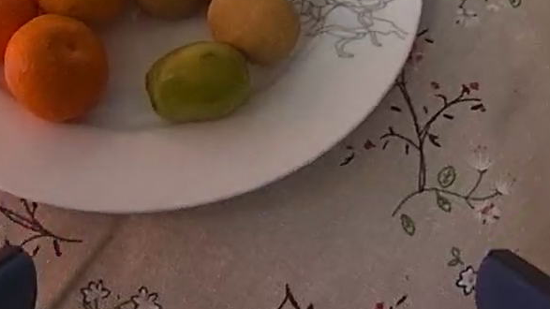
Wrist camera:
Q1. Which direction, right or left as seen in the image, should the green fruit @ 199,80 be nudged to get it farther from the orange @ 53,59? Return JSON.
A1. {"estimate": "right"}

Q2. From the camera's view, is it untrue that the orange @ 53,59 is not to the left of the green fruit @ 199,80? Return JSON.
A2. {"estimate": "yes"}

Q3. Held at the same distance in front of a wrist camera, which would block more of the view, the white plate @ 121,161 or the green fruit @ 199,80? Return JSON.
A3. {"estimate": "the white plate"}

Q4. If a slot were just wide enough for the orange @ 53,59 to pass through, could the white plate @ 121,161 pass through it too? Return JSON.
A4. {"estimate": "no"}

